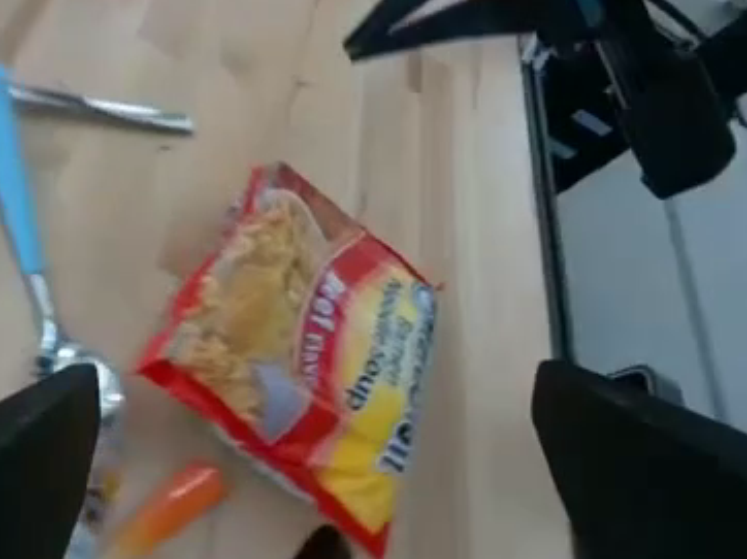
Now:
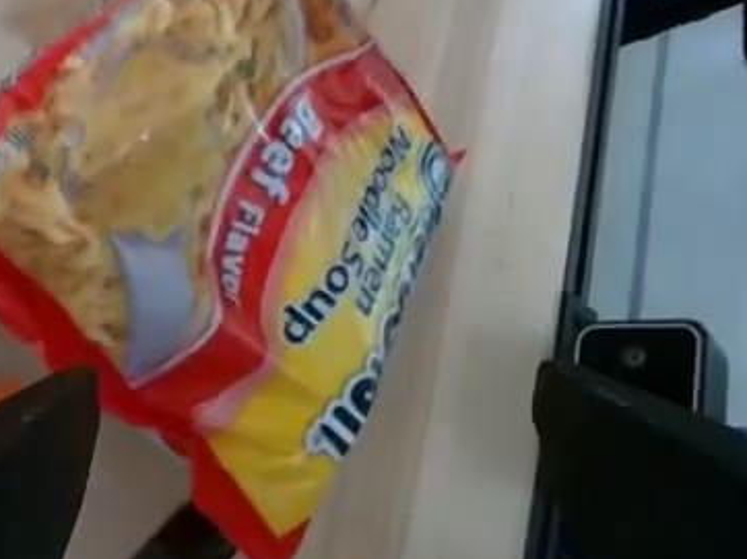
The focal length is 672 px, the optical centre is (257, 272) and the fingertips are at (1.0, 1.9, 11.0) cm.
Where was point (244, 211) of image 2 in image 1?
[310, 339]
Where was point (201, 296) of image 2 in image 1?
[297, 388]
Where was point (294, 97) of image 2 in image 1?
[325, 273]
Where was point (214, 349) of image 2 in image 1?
[310, 417]
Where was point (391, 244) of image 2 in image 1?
[401, 345]
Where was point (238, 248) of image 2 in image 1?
[312, 360]
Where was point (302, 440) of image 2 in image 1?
[373, 466]
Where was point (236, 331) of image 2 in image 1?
[321, 405]
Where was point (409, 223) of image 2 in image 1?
[412, 332]
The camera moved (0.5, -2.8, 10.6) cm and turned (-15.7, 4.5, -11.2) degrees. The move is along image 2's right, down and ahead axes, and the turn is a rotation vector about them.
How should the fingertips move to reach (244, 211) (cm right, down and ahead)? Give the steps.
Match in image 1: (310, 339)
Lens distortion: small
Corrected for the turn = (310, 339) rotated by (15.7, -4.5, 11.2) degrees = (261, 159)
Disparity in y = 159 − 211 = -52 px
Pixels from centre = 159 − 272 = -113 px
Depth = (focal length × move down − pixels from centre × move ahead) ÷ disparity = (672 × (-2.8) − (-113) × 10.6) ÷ (-52) = (-1881.6 − (-1197.8)) ÷ (-52) = -683.8 ÷ (-52) = 13.1 cm
Right of the camera = (x − centre x) × depth ÷ focal length = (244 − 257) × 13.1 ÷ 672 = -0.3 cm
Down from the camera = (y − centre y) × depth ÷ focal length = (211 − 272) × 13.1 ÷ 672 = -1.2 cm
From the fingertips = (right, down, depth) − fingertips = (-0.3, -1.2, 13.1) − (1.0, 1.9, 11.0) = (-1.3, -3.1, 2.1) cm
If I closed now, would that point be between the fingertips? no
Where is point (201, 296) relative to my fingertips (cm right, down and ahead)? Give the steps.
Match in image 1: (297, 388)
Lens distortion: small
Corrected for the turn = (297, 388) rotated by (15.7, -4.5, 11.2) degrees = (239, 204)
Disparity in y = 204 − 296 = -92 px
Pixels from centre = 204 − 272 = -68 px
Depth = (focal length × move down − pixels from centre × move ahead) ÷ disparity = (672 × (-2.8) − (-68) × 10.6) ÷ (-92) = (-1881.6 − (-720.8)) ÷ (-92) = -1160.8 ÷ (-92) = 12.6 cm
Right of the camera = (x − centre x) × depth ÷ focal length = (201 − 257) × 12.6 ÷ 672 = -1.1 cm
Down from the camera = (y − centre y) × depth ÷ focal length = (296 − 272) × 12.6 ÷ 672 = 0.4 cm
From the fingertips = (right, down, depth) − fingertips = (-1.1, 0.4, 12.6) − (1.0, 1.9, 11.0) = (-2.1, -1.5, 1.6) cm
If I closed now, would that point be between the fingertips? no
